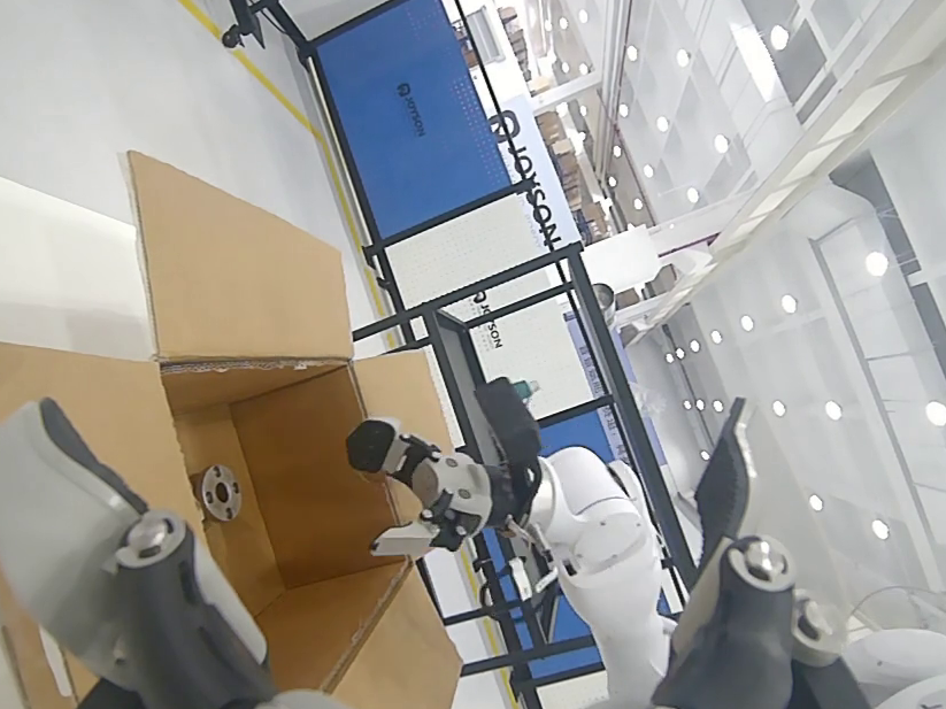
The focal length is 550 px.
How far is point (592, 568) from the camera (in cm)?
52.4
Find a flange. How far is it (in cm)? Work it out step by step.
Location: (224, 490)
Edges: (210, 467), (230, 521)
Size in the image = sqrt((230 - 210)^2 + (521 - 467)^2) = 58 px
Physical size: about 5.5 cm
Depth = focal length * physical size / size in the image = 550 * 5.5 / 58 = 52.2 cm
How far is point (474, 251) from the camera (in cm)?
332.8
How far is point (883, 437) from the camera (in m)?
4.945
